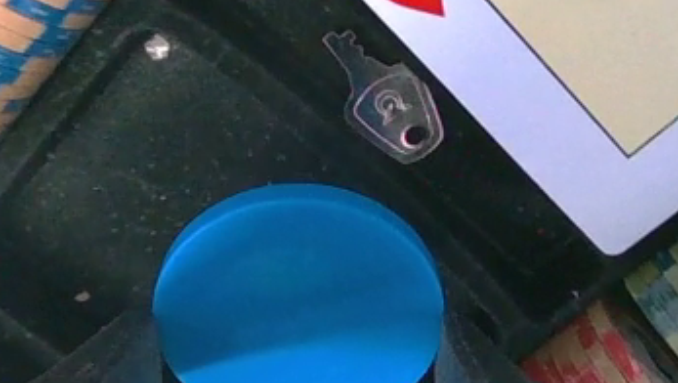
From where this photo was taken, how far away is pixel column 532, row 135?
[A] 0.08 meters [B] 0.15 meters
[B] 0.15 meters
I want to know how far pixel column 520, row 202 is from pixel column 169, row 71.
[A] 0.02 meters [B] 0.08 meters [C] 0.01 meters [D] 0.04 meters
[B] 0.08 meters
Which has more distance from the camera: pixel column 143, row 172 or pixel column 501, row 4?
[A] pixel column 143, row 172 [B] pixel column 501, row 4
[A] pixel column 143, row 172
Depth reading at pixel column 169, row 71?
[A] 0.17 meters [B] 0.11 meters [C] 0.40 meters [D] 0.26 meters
[A] 0.17 meters
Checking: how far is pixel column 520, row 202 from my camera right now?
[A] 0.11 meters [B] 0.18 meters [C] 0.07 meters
[B] 0.18 meters
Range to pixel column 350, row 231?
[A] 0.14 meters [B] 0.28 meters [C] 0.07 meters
[A] 0.14 meters
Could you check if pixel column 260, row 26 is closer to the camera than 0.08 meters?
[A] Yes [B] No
[B] No
